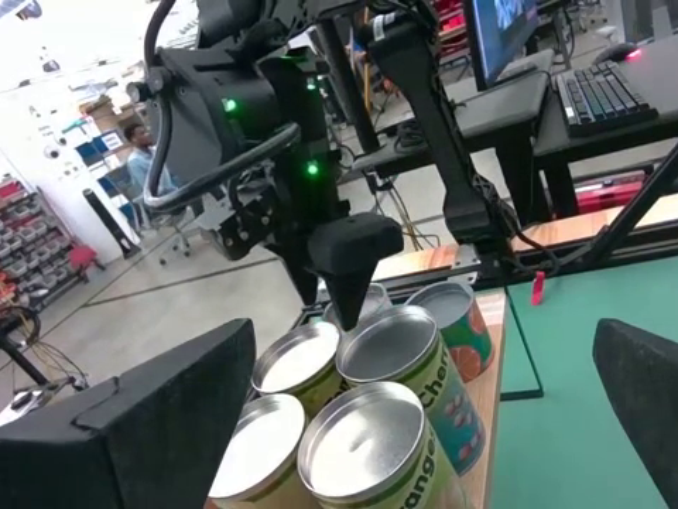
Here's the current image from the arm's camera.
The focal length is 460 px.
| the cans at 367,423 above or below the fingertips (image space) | Below |
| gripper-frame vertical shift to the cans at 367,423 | Down: 10.0cm |
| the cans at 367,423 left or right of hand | Left |
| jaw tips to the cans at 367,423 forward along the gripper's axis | 9.1cm |
